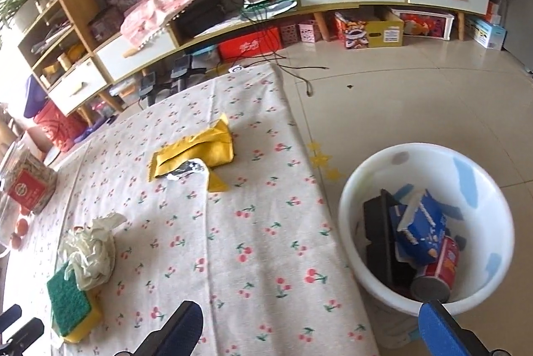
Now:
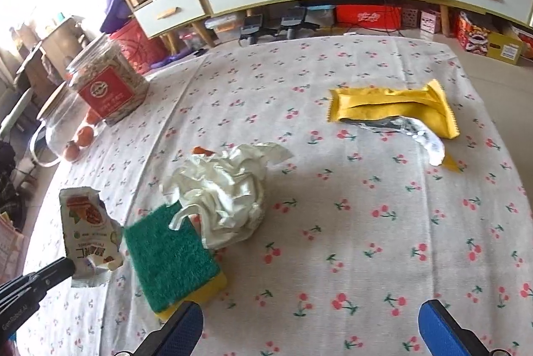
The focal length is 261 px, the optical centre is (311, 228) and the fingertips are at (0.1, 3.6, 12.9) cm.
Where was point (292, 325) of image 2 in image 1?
[134, 334]
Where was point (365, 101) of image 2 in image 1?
[168, 156]
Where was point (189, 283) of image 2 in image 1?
[76, 316]
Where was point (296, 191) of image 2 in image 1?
[131, 241]
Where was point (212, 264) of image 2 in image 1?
[86, 301]
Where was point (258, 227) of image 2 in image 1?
[112, 272]
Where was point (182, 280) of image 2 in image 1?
[73, 314]
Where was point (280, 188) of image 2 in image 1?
[123, 241]
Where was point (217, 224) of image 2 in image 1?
[84, 274]
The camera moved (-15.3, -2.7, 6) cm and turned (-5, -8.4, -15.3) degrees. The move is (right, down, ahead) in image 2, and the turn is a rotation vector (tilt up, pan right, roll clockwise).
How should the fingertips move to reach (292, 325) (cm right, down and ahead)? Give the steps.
In image 1: (134, 334)
Lens distortion: too large to triangulate
Depth ~ 17.4 cm
Right of the camera ~ -1.4 cm
Down from the camera ~ 6.8 cm
Offset = (right, down, depth) - fingertips = (-1.4, 6.8, 17.4) - (0.1, 3.6, 12.9) = (-1.5, 3.2, 4.5) cm
Between the fingers? no
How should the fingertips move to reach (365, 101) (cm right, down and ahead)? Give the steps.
In image 1: (168, 156)
Lens distortion: too large to triangulate
Depth ~ 22.3 cm
Right of the camera ~ 5.1 cm
Down from the camera ~ -12.1 cm
Offset = (right, down, depth) - fingertips = (5.1, -12.1, 22.3) - (0.1, 3.6, 12.9) = (5.0, -15.7, 9.4) cm
Between the fingers? no
